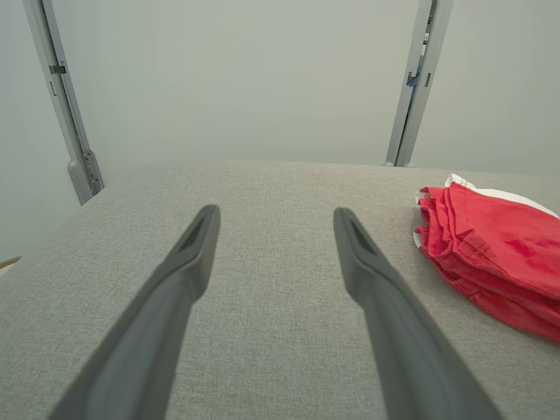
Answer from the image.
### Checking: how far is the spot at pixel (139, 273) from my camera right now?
279 mm

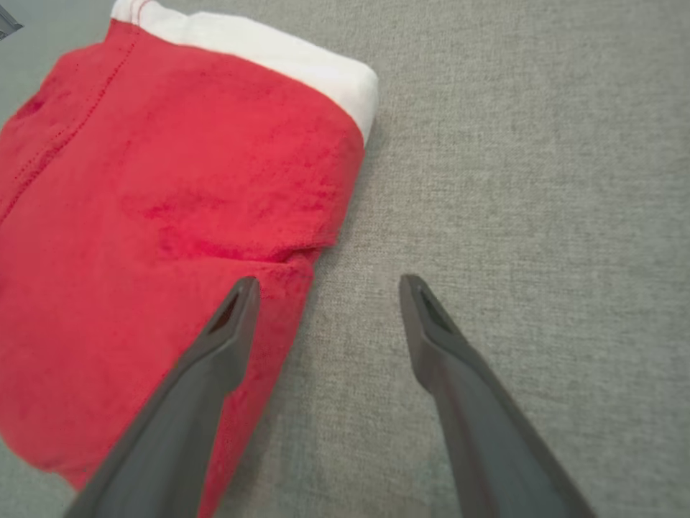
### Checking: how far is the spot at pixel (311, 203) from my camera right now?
122 mm

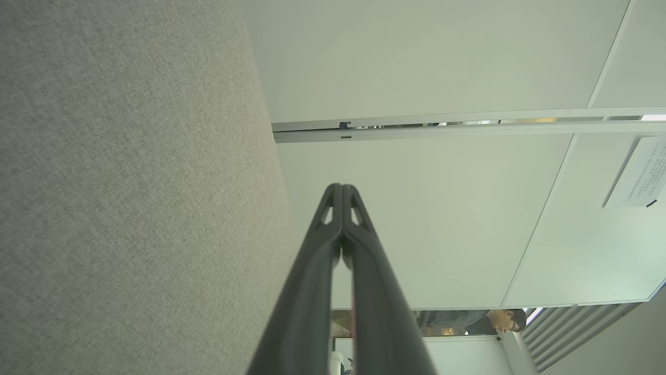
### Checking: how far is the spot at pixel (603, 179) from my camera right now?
781 mm

